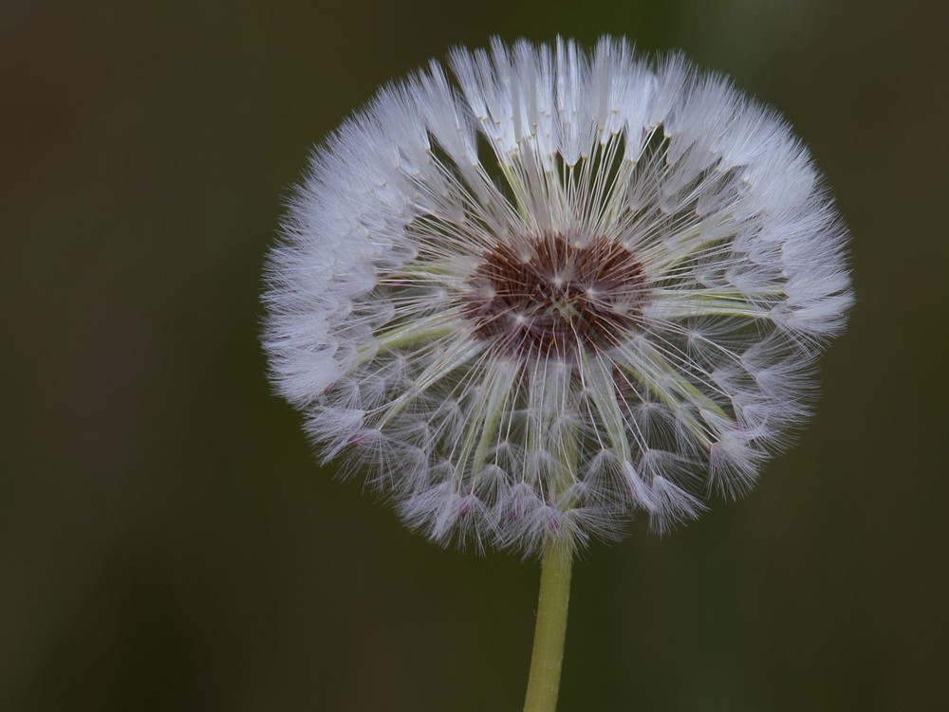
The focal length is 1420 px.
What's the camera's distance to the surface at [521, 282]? about 11.0 centimetres
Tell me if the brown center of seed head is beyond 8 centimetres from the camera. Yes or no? yes
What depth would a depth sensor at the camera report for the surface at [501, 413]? about 11.0 centimetres
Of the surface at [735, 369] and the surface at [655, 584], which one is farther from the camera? the surface at [655, 584]
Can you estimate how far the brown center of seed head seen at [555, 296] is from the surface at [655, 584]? about 4.8 centimetres
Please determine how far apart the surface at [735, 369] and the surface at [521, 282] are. about 1.8 centimetres
